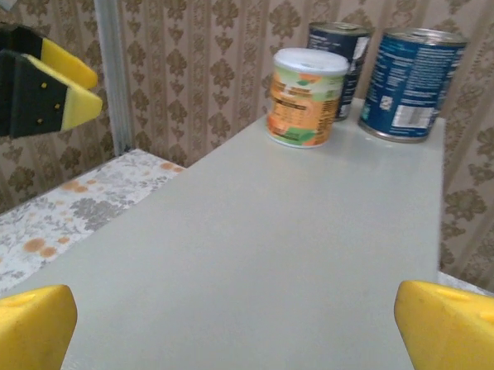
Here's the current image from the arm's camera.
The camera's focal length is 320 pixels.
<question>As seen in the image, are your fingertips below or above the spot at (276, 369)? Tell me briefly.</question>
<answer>In the image, the fingertips are above the spot at (276, 369).</answer>
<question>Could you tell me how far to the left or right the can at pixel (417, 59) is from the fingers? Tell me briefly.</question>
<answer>Should be 19.0 centimeters to the right.</answer>
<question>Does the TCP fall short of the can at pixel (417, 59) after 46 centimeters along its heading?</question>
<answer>No.</answer>
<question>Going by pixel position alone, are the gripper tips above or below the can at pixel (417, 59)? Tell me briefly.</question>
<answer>In the image, the gripper tips are below the can at pixel (417, 59).</answer>
